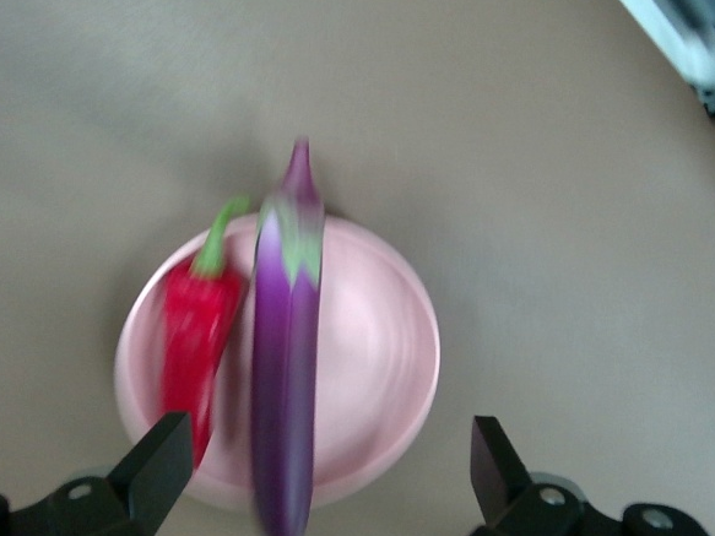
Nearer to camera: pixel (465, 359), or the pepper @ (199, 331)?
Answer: pepper @ (199, 331)
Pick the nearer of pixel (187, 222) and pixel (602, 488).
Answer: pixel (187, 222)
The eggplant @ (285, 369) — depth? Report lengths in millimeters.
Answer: 257
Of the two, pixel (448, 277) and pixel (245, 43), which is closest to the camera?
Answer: pixel (245, 43)
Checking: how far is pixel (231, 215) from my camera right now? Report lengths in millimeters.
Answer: 275
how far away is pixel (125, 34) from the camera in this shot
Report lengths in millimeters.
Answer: 255
